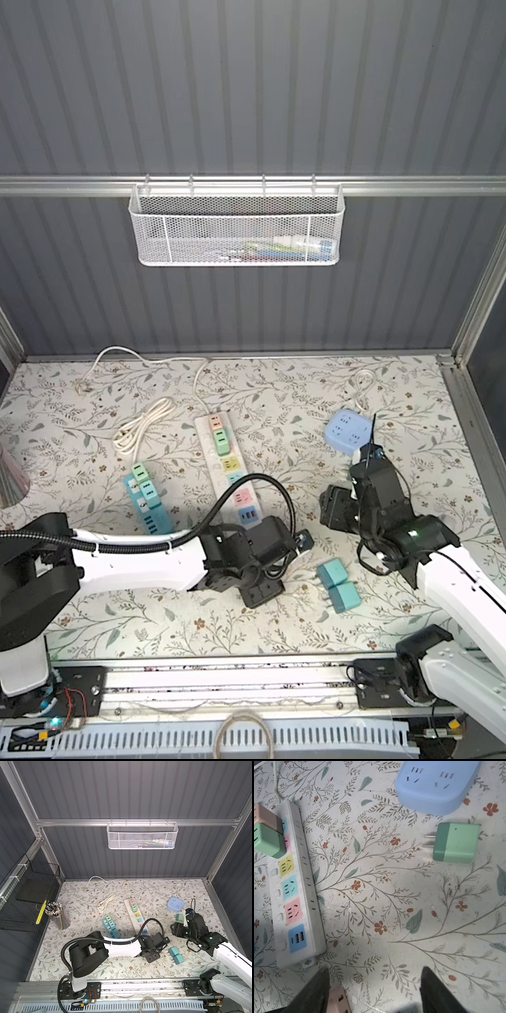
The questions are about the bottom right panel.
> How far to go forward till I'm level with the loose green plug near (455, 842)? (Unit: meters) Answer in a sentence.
To be level with the loose green plug near (455, 842), the gripper must still advance 0.117 m.
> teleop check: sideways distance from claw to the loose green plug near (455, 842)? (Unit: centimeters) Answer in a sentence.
Lining my fingers up with the loose green plug near (455, 842) takes a sideways move of 9.7 cm right.
